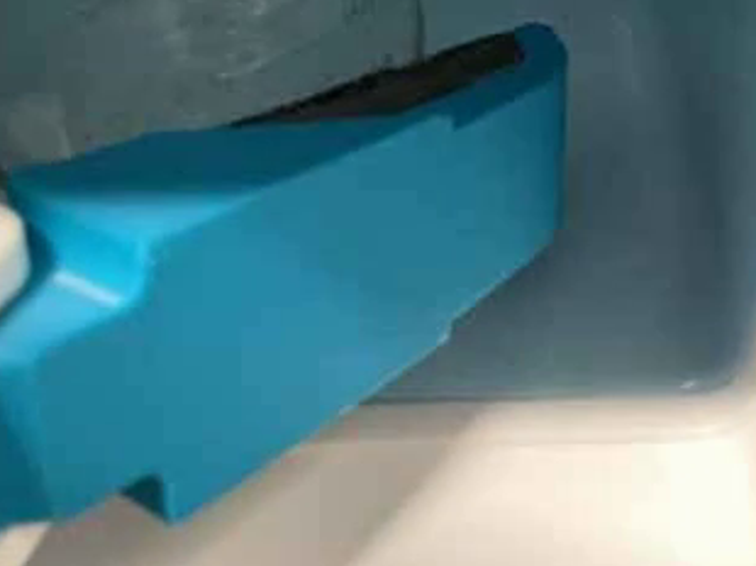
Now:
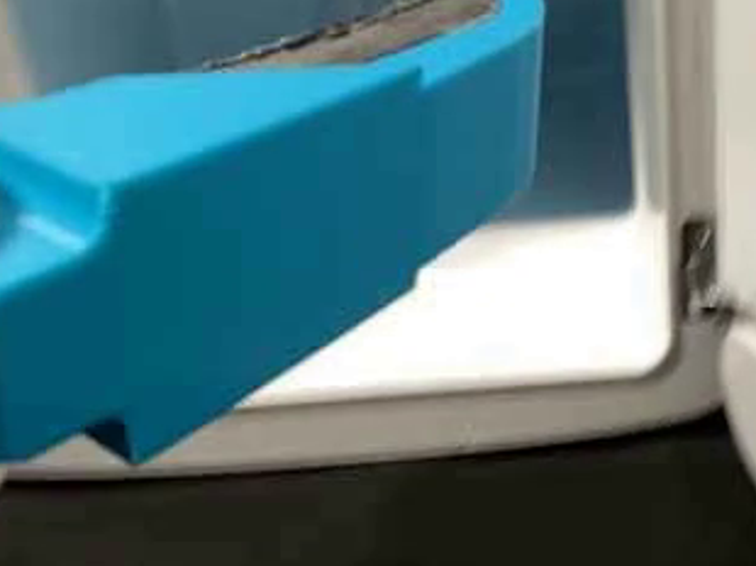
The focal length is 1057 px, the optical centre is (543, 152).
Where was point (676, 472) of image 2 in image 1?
out of view
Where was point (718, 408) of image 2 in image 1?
out of view
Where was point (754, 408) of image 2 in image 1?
out of view
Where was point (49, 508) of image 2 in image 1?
out of view
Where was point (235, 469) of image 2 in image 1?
out of view
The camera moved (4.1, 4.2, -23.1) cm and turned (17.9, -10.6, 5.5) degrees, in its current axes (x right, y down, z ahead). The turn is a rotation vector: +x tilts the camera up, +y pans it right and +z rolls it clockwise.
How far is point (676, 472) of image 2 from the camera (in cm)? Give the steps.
In image 1: out of view, so can't triangulate
Estimated depth: about 30.9 cm
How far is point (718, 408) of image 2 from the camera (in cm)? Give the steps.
In image 1: out of view, so can't triangulate
Estimated depth: about 32.7 cm
